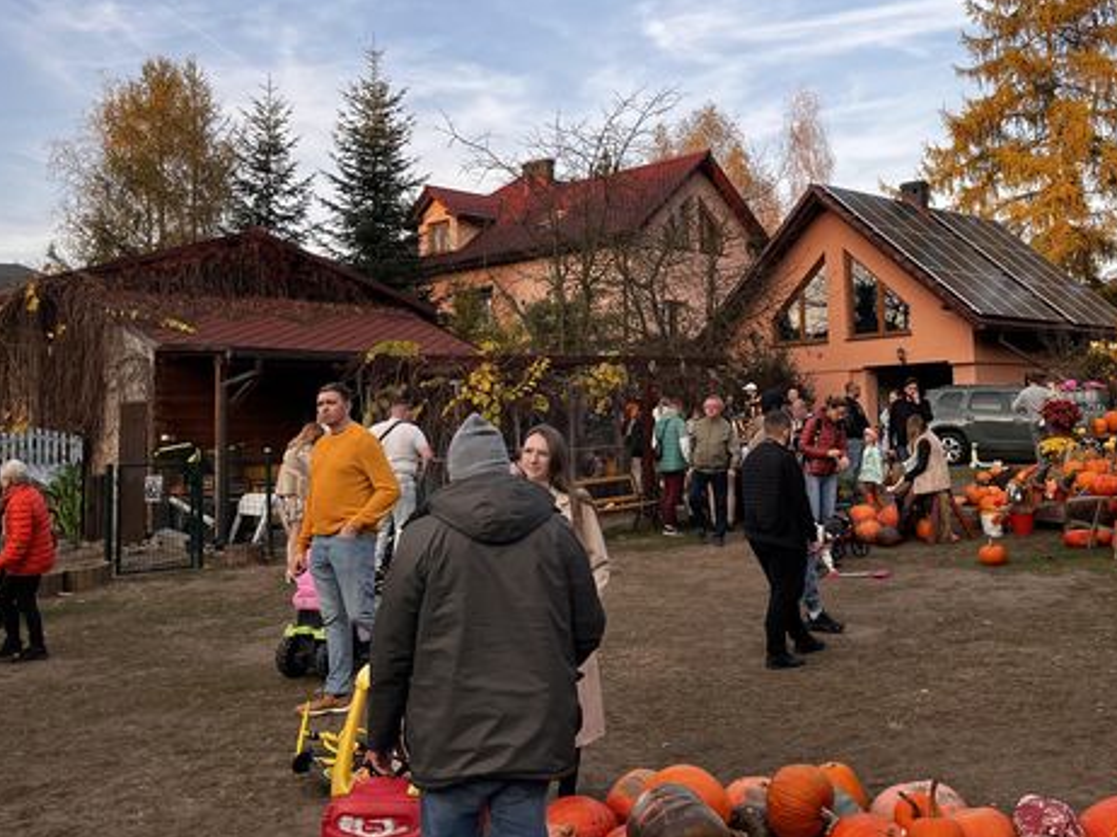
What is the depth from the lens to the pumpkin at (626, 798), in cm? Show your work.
Edge pixels: (651, 768), (616, 821)
Actual span across the line of sight ≈ 25.9 cm
Span in pixels = √((651 − 616)² + (821 − 768)²) = 64 px
Focal length ≈ 1200 px
Distance from the camera = focal length × actual span ÷ span in pixels = 1200 × 25.9 ÷ 64 = 485.6 cm
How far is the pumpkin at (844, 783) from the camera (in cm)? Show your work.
Edge pixels: (837, 761), (852, 811)
Actual span across the line of sight ≈ 21.7 cm
Span in pixels = √((852 − 837)² + (811 − 761)²) = 52 px
Distance from the camera = focal length × actual span ÷ span in pixels = 1200 × 21.7 ÷ 52 = 500.8 cm
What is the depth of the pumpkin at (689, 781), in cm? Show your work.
Edge pixels: (650, 775), (732, 807)
Actual span across the line of sight ≈ 34.3 cm
Span in pixels = √((732 − 650)² + (807 − 775)²) = 88 px
Distance from the camera = focal length × actual span ÷ span in pixels = 1200 × 34.3 ÷ 88 = 467.7 cm
